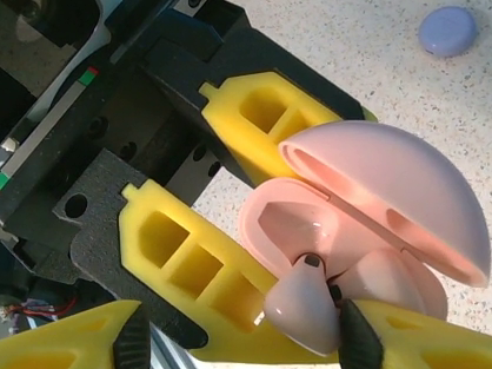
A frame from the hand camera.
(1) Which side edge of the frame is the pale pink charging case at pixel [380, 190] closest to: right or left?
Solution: right
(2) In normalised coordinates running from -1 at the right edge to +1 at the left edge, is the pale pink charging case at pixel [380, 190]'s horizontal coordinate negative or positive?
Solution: negative
